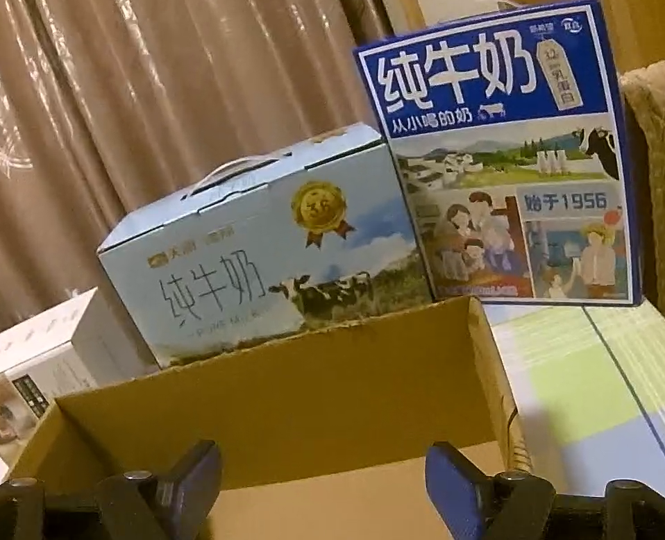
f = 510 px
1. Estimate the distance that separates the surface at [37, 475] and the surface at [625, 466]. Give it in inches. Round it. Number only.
16
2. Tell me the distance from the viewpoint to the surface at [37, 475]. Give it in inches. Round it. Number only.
12
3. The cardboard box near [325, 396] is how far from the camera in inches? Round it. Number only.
14
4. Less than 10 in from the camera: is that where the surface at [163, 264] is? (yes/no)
no
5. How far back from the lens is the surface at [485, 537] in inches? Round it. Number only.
3
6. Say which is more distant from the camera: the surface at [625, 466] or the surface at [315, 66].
surface at [315, 66]
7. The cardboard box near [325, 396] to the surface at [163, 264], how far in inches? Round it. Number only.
8
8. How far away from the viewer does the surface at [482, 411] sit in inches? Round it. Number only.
13
